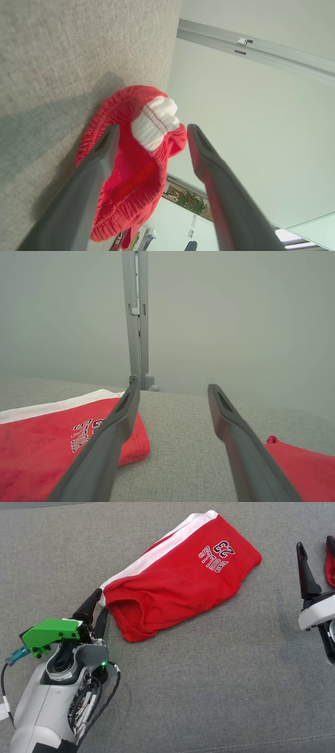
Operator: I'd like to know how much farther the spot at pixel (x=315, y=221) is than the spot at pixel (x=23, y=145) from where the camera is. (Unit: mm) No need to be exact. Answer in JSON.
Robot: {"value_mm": 970}
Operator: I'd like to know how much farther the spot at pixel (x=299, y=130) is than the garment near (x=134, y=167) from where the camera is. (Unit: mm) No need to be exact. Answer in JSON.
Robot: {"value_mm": 534}
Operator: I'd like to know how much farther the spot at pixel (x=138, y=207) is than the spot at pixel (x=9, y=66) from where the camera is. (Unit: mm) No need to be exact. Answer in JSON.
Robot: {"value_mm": 73}
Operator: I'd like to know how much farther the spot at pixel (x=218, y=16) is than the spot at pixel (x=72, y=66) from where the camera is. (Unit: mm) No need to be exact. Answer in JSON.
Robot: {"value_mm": 409}
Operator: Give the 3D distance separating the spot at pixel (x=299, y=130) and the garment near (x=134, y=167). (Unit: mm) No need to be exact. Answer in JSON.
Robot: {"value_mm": 745}
